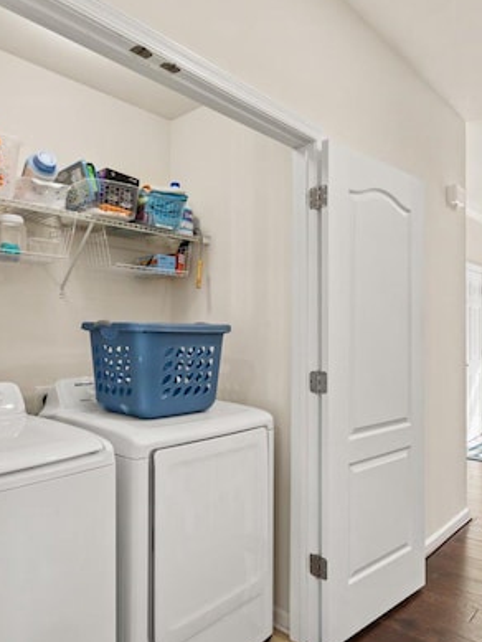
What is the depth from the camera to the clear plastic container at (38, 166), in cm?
197.1
